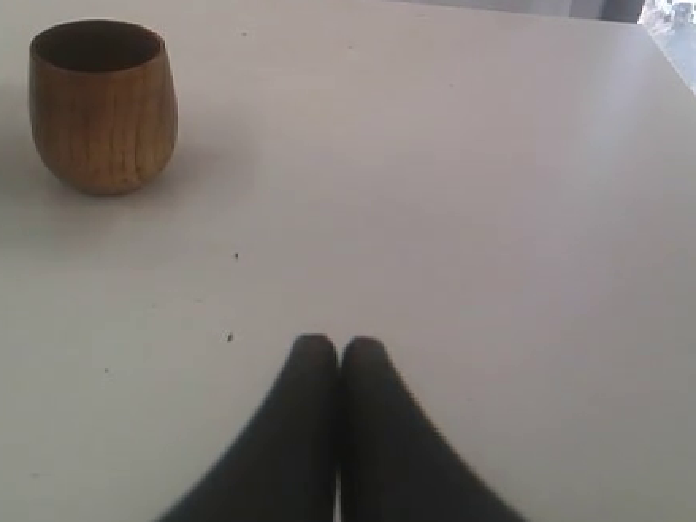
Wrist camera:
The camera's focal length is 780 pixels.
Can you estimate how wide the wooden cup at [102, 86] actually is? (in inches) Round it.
Something like 3 in.

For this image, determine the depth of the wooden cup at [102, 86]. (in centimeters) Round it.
Estimated at 41 cm.

